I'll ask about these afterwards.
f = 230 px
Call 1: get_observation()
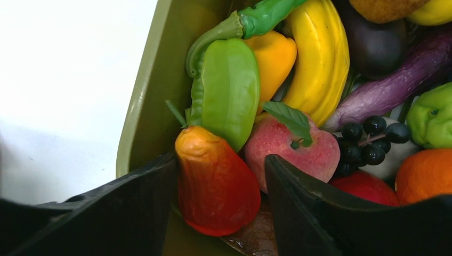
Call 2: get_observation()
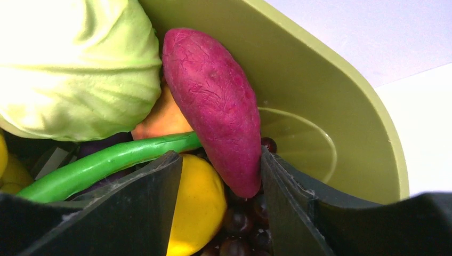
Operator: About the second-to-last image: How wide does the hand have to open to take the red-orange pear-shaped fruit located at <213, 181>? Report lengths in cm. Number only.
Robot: 5
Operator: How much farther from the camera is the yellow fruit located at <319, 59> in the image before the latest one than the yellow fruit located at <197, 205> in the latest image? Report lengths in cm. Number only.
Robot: 4
